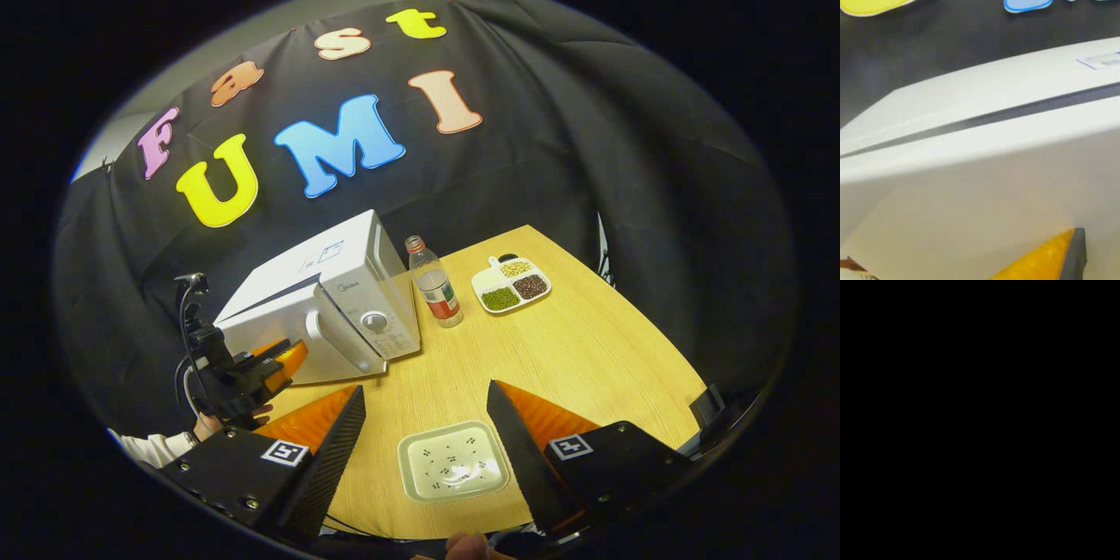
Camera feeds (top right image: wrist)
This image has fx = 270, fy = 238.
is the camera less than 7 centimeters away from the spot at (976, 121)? nope
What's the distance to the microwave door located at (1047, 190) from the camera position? The microwave door located at (1047, 190) sits about 13.2 centimeters away.
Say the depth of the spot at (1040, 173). Around 12.8 centimeters.
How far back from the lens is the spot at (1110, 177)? That's 12.3 centimeters.
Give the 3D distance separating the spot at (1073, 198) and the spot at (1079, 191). Just about 0.6 centimeters.
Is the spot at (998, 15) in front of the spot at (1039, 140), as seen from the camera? nope
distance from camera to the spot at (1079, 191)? Roughly 13.0 centimeters.
